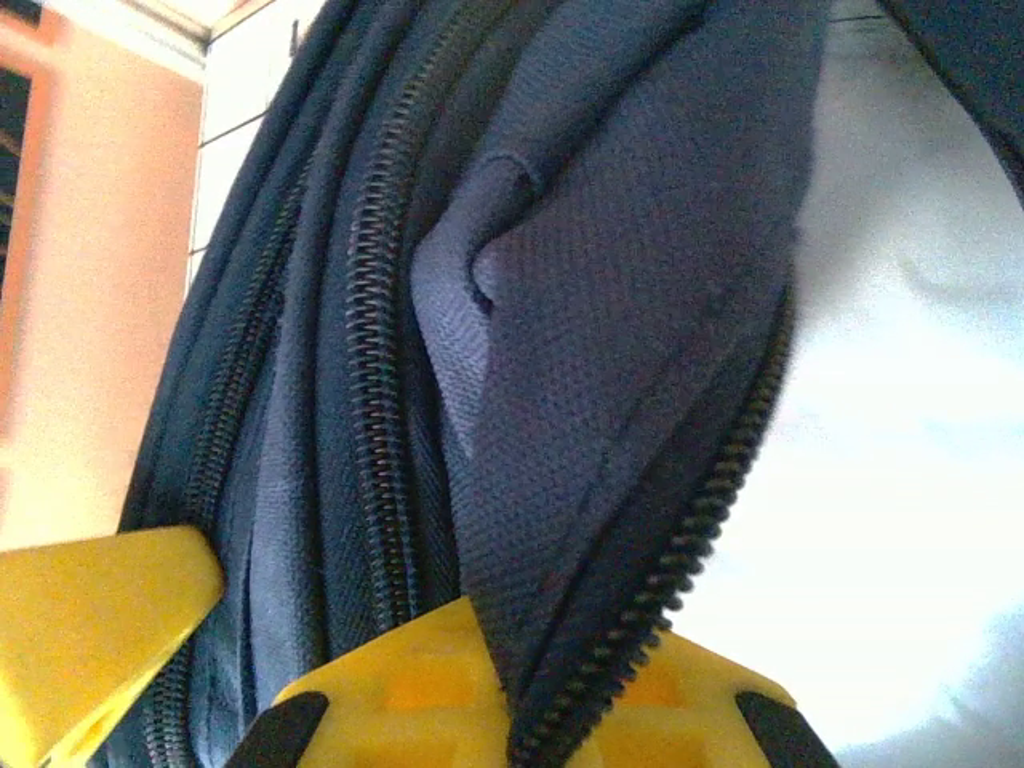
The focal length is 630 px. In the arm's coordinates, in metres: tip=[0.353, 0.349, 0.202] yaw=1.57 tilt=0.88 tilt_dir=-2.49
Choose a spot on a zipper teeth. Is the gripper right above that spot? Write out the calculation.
Zipper teeth: pixel (599, 680)
Where the gripper would land: (813, 553)
Gap right in the image ~ 0.022 m (measured in the arm's xy plane; from this camera angle, the point appears left of the landing spot)
Gap up in the image ~ -0.002 m
Image right, in the arm's axes = (cos(yaw), sin(yaw)) = (cos(1.57), sin(1.57)) = (0.001, 1.000)
Image up, in the arm's axes = (-sin(yaw), cos(yaw)) = (-1.000, 0.001)
Move = gap right * image right + gap up * image up = 0.022 * (0.001, 1.000) + (-0.002) * (-1.000, 0.001) = (0.002, 0.022) m
New position = tip + move = (0.353, 0.349) + (0.002, 0.022) = (0.355, 0.371) m
Distance to move = sqrt(0.002**2 + 0.022**2) = 0.022 m
Lined up (within 0.02 m)? 0.022 >= 0.02, so no
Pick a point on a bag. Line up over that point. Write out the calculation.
Bag: pixel (485, 332)
Where the gripper would land: (813, 553)
Gap right in the image ~ 0.000 m
Gap up in the image ~ 0.043 m
Image right, in the arm's axes = (cos(yaw), sin(yaw)) = (cos(1.57), sin(1.57)) = (0.001, 1.000)
Image up, in the arm's axes = (-sin(yaw), cos(yaw)) = (-1.000, 0.001)
Move = gap right * image right + gap up * image up = 0.000 * (0.001, 1.000) + 0.043 * (-1.000, 0.001) = (-0.043, 0.000) m
New position = tip + move = (0.353, 0.349) + (-0.043, 0.000) = (0.310, 0.349) m
Distance to move = sqrt((-0.043)**2 + 0.000**2) = 0.043 m
Lined up already (within 0.02 m)? 0.043 >= 0.02, so no
